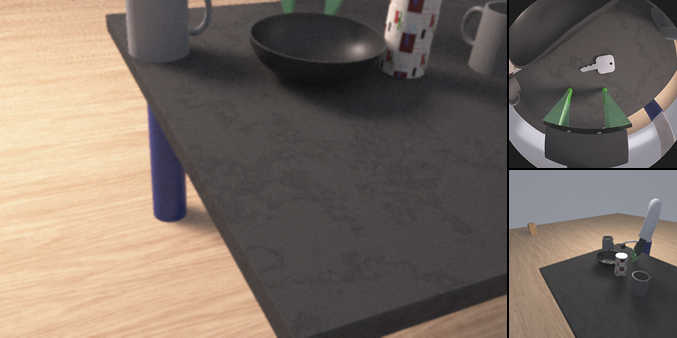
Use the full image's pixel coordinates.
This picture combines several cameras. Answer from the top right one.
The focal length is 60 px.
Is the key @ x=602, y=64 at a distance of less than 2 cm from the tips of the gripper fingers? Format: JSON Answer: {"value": false}
